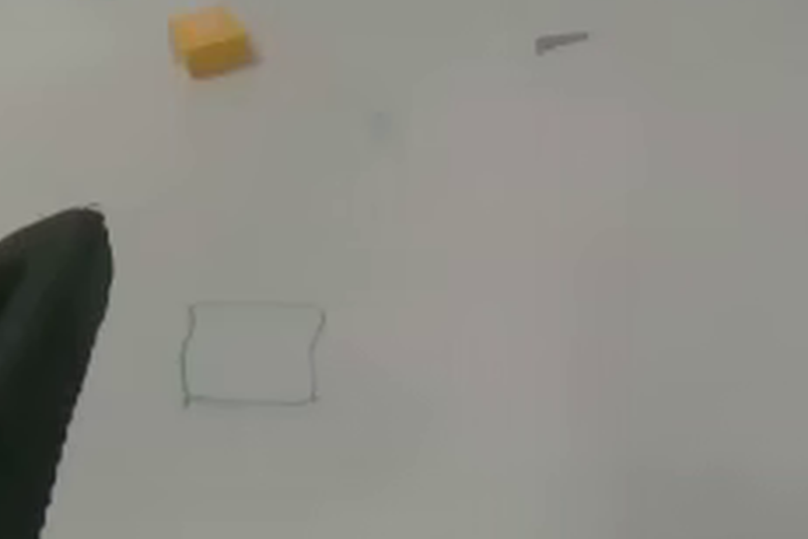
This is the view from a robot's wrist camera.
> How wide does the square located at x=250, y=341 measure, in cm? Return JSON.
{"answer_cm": 4.7}
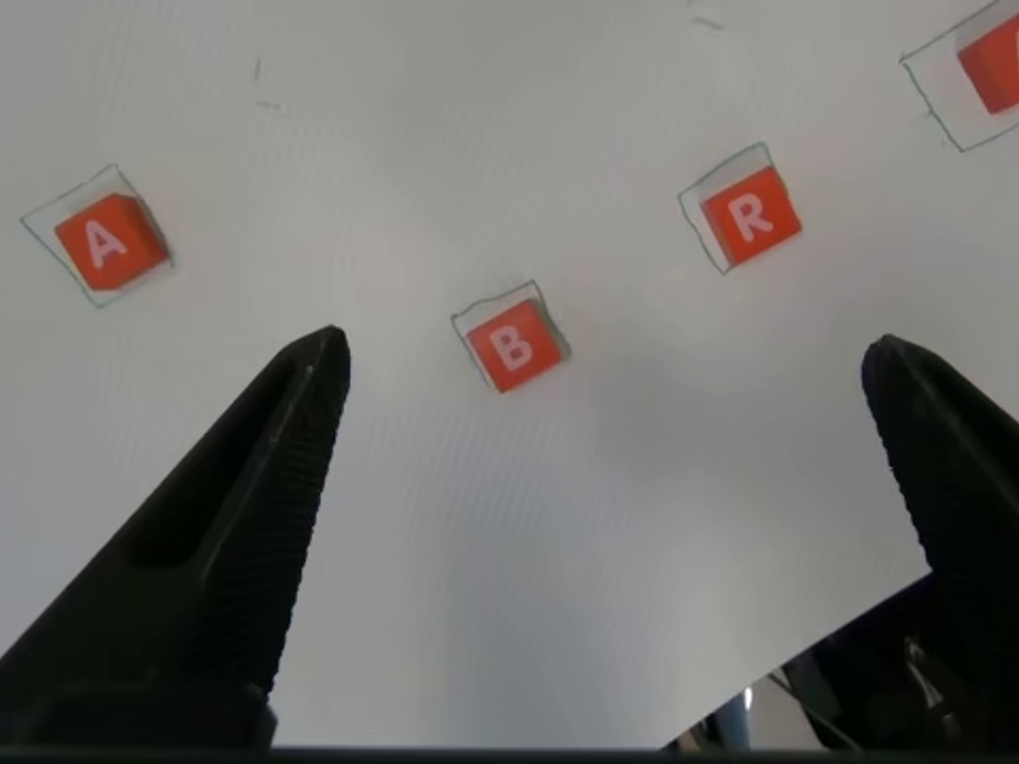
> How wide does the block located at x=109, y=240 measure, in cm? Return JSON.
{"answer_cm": 3.5}
